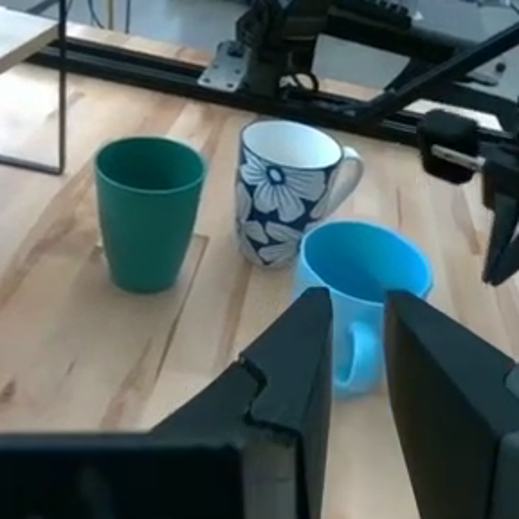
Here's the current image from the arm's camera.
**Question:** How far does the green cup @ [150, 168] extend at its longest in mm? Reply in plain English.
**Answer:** I'd put the green cup @ [150, 168] at 119 mm.

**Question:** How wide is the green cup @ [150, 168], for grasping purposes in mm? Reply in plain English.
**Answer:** Around 66 mm across.

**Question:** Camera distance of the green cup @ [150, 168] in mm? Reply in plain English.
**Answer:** Maybe 453 mm.

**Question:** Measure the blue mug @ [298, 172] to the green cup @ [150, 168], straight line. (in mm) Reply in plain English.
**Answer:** It's about 115 mm.

